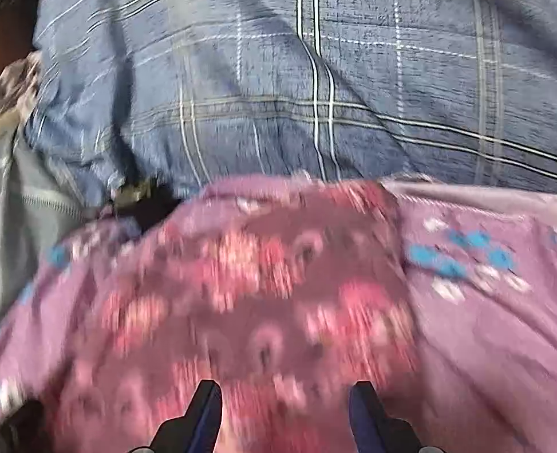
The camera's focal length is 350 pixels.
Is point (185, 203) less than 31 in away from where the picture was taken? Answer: Yes.
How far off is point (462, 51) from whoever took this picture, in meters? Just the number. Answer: 0.24
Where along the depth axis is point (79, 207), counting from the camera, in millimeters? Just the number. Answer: 386
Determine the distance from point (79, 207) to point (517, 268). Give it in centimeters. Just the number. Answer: 46
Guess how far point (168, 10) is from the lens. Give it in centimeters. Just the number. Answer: 32
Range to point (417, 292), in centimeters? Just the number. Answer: 22
